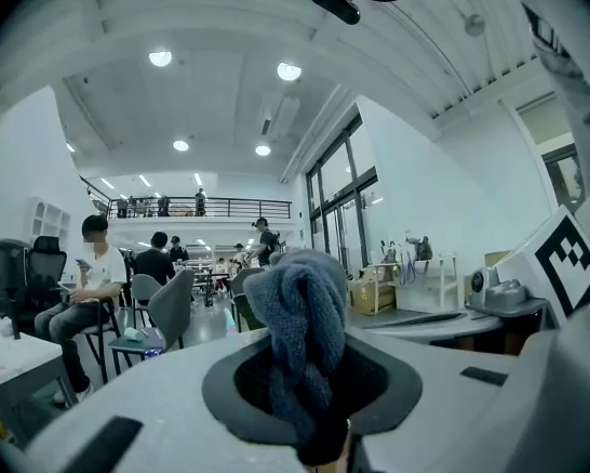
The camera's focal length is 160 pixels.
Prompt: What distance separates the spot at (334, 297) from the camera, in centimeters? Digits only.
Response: 8.2

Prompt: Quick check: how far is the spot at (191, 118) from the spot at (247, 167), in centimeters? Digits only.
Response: 252.0

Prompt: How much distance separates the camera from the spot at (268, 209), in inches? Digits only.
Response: 236.2

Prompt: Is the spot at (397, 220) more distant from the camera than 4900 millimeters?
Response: Nope.

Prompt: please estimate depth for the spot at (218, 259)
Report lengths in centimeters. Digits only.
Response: 500.6

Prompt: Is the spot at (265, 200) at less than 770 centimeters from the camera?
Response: Yep.

